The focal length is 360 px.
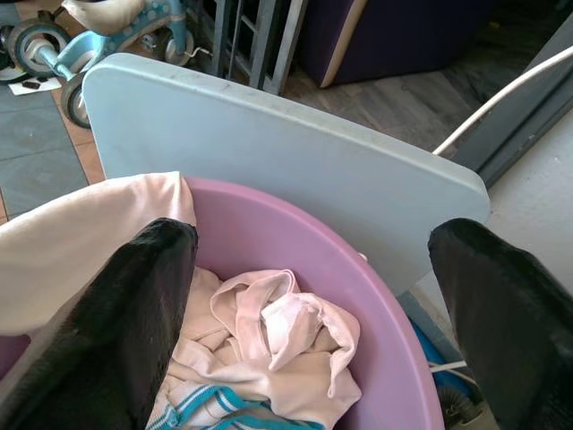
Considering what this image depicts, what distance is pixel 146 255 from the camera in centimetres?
7.4

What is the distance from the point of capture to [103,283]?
6.5 centimetres

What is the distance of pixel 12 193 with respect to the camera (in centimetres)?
90.1

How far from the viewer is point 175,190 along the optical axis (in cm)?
29.3

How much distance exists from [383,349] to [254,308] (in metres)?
0.118

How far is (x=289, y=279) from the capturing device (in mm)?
334

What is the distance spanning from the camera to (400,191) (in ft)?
1.047

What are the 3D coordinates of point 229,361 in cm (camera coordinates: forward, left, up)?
(29.7, 4.7, -12.4)

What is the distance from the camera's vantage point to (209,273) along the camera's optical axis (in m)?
0.362

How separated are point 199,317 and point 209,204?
0.331 ft

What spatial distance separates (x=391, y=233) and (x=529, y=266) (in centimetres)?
28.5

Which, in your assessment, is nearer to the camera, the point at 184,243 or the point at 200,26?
the point at 184,243

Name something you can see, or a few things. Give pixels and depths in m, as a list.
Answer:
- clothes (278,340): 0.291 m

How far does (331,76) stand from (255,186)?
113.8cm

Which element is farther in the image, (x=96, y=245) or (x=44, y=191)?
(x=44, y=191)

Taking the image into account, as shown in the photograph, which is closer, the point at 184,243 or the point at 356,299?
the point at 184,243

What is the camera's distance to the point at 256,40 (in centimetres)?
107.2

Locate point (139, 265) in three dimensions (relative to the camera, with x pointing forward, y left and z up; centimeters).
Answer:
(7.1, 2.9, -1.1)
